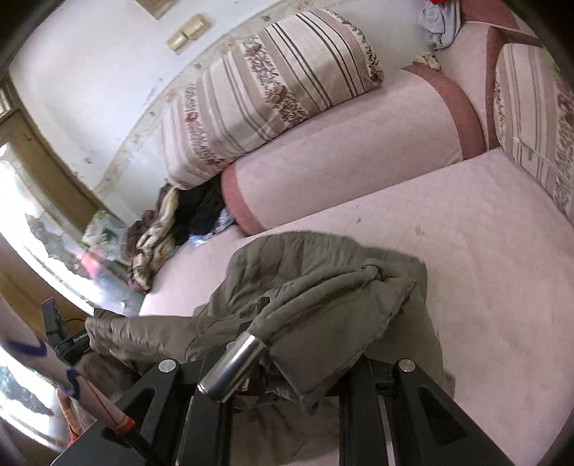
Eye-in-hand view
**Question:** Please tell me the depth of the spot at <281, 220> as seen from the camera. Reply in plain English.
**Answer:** In this image, the depth of the spot at <281, 220> is roughly 66.6 centimetres.

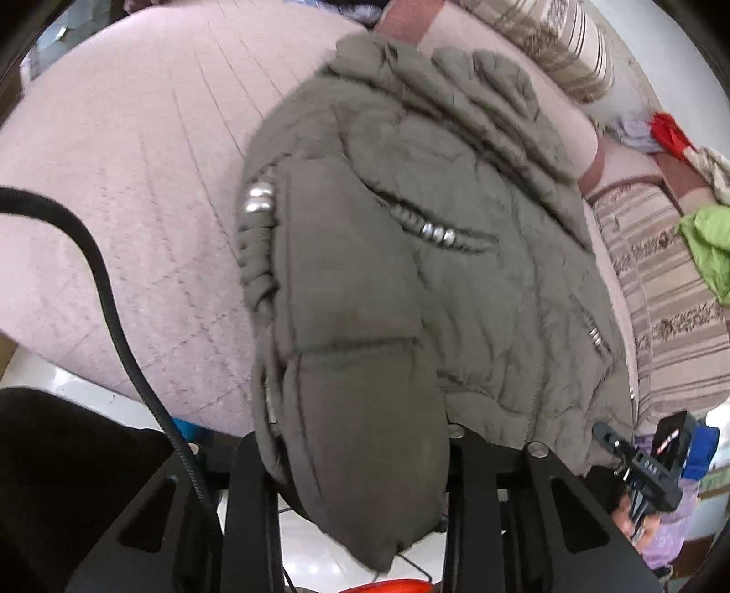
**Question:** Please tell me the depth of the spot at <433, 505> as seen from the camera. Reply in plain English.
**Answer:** In this image, the depth of the spot at <433, 505> is roughly 6.1 centimetres.

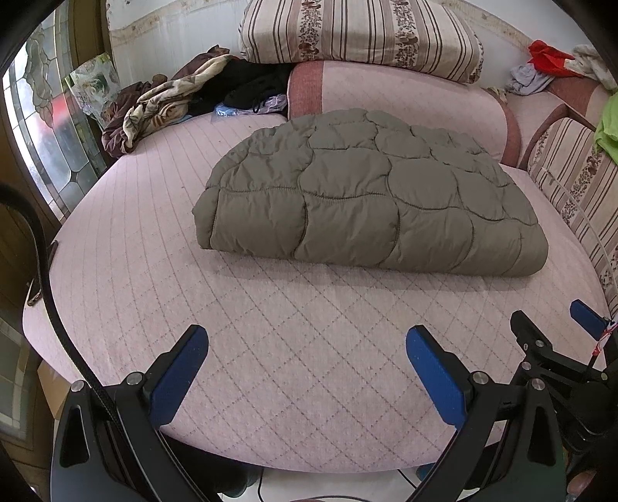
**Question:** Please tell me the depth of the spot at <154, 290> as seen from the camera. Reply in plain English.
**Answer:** In this image, the depth of the spot at <154, 290> is roughly 26.0 centimetres.

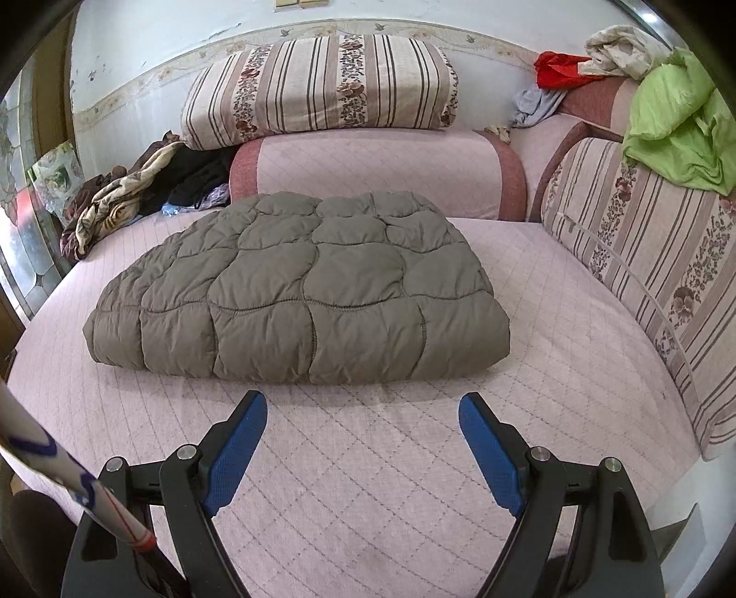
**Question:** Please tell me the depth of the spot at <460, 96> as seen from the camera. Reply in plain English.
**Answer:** In this image, the depth of the spot at <460, 96> is roughly 67.1 centimetres.

